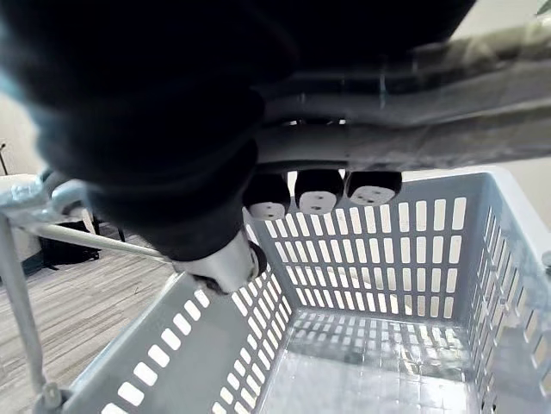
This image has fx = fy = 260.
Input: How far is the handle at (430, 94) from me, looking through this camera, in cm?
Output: ~6.9 centimetres
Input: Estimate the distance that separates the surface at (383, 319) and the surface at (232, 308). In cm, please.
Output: ~19.8 centimetres
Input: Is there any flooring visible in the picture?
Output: Yes, some flooring is visible on the left side.
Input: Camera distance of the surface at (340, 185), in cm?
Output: ~10.1 centimetres
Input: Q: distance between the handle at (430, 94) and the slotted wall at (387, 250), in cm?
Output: ~23.9 centimetres
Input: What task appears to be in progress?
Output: The gripper appears to be reaching into or over a basket, although the exact purpose is unclear.
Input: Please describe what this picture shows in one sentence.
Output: A robotic gripper with a black sleeve and white-tipped fingers is positioned over an empty grey plastic basket with slotted sides, with a grey wood-look floor visible to the left.
